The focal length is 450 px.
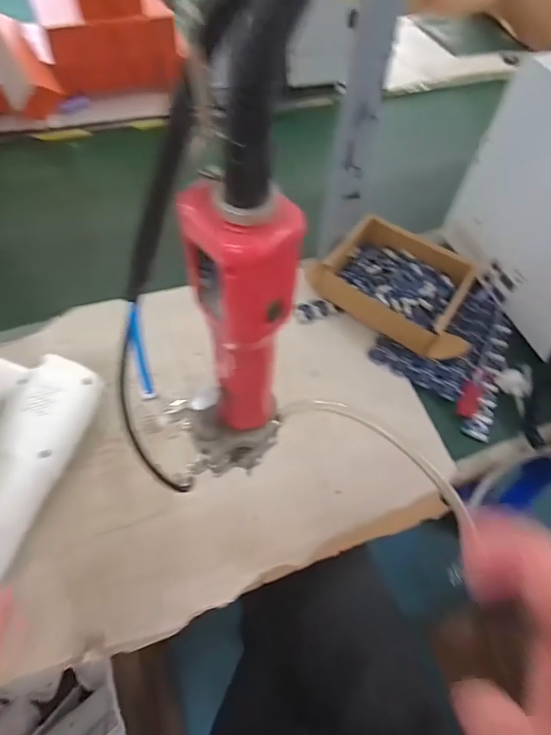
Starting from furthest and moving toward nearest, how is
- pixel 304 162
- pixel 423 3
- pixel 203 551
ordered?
1. pixel 423 3
2. pixel 304 162
3. pixel 203 551

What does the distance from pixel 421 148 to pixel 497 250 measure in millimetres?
678

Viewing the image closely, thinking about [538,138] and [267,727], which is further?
[267,727]

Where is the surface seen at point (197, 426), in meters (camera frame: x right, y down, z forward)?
(-0.044, 0.032, 0.270)

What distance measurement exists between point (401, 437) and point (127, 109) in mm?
763

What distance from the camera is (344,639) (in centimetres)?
55.1

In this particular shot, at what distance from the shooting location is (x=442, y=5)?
43.75 inches

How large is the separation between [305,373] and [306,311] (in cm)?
8.0

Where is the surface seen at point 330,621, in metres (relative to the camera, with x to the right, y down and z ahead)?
(0.068, 0.294, 0.571)

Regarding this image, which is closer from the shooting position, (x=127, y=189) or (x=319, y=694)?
(x=319, y=694)

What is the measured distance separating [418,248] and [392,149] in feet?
2.307

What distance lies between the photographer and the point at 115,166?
802 millimetres

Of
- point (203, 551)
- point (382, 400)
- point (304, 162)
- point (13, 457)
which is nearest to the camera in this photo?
point (13, 457)

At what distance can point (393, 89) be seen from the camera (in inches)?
37.00

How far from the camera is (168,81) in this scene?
830mm

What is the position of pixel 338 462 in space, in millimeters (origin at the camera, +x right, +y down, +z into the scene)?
(70, 100, 502)

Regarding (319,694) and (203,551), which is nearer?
(203,551)

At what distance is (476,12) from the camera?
105.0cm

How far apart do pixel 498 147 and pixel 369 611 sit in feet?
1.838

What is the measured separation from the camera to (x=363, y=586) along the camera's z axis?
1.793 ft

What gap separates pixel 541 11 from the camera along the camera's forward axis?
90.1cm

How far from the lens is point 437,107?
3.269ft

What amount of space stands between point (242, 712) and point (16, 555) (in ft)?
1.134
